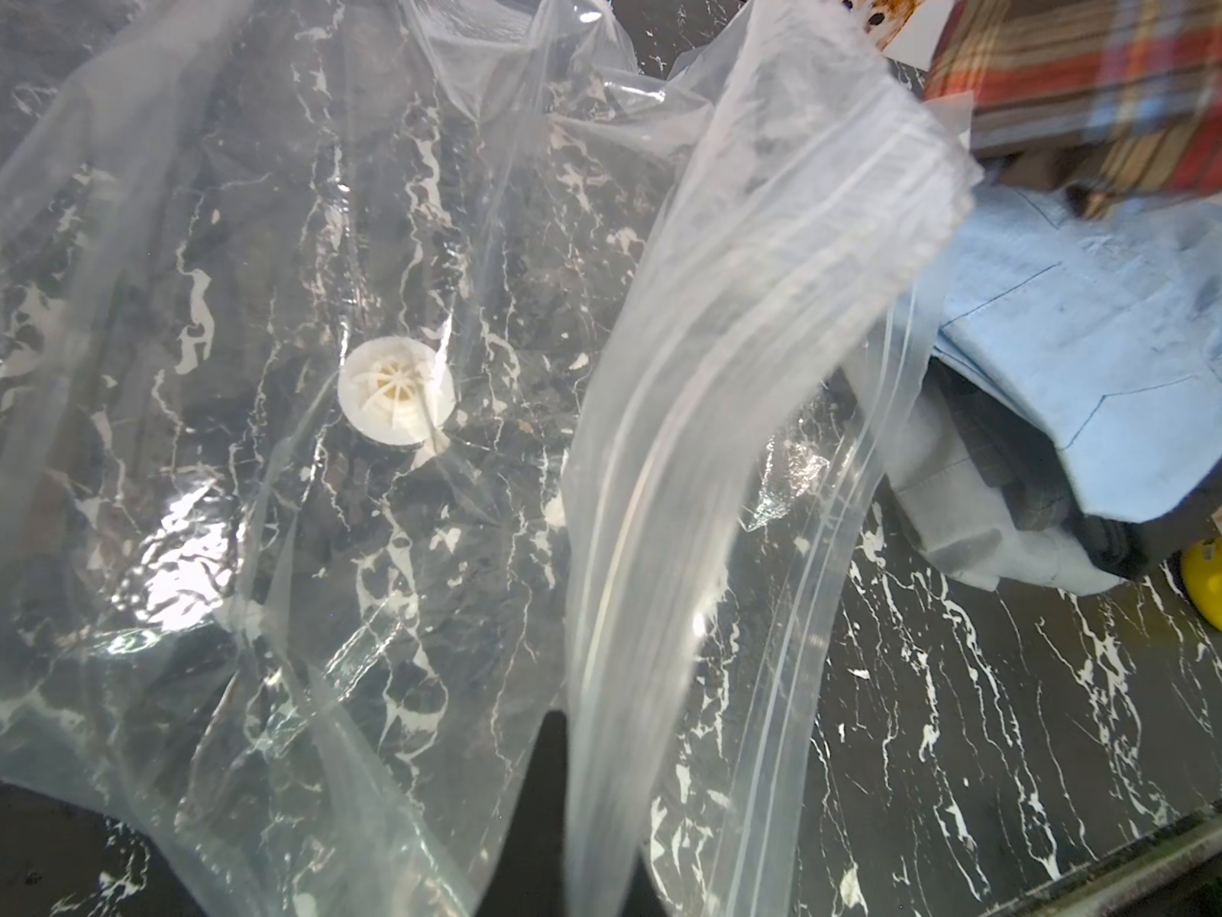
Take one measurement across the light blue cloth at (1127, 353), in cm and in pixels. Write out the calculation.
Physical size: about 16.3 cm
Endpoints: (1114, 518), (1139, 213)
Size in pixels = sqrt((1139 - 1114)^2 + (518 - 213)^2) = 306 px
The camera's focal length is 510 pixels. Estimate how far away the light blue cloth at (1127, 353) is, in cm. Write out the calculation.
Distance = focal length * physical size / size in pixels = 510 * 16.3 / 306 = 27.2 cm
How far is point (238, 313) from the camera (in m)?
0.24
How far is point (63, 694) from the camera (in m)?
0.18
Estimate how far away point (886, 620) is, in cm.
30.8
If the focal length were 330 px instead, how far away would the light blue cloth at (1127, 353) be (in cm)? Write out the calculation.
Distance = focal length * physical size / size in pixels = 330 * 16.3 / 306 = 17.6 cm
